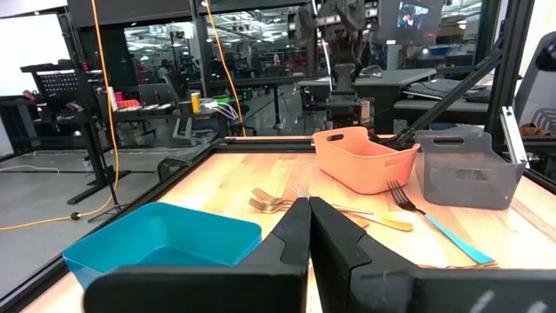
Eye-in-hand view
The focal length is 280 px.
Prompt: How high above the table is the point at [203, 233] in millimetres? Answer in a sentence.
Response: Relative to the table, the height of the point at [203, 233] is 32 mm.

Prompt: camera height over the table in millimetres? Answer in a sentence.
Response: The lens's height over the table is 230 mm.

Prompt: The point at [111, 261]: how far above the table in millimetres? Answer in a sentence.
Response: Measured up from the table, the point at [111, 261] is at 15 mm.

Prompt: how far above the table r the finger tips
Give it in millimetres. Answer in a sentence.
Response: The fingertips are 178 mm off the table.

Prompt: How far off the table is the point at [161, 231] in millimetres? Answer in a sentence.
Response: Measured up from the table, the point at [161, 231] is at 20 mm.

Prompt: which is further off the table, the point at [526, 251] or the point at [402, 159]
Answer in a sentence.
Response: The one that's higher is the point at [402, 159].

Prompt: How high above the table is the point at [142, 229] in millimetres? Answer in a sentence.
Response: Relative to the table, the height of the point at [142, 229] is 33 mm.

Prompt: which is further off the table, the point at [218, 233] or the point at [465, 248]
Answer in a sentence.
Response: Of the point at [218, 233] and the point at [465, 248], the point at [218, 233] is higher.

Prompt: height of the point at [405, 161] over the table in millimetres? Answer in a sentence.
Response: The point at [405, 161] is 60 mm above the table.

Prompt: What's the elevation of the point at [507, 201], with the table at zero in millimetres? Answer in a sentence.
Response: Relative to the table, the height of the point at [507, 201] is 15 mm.

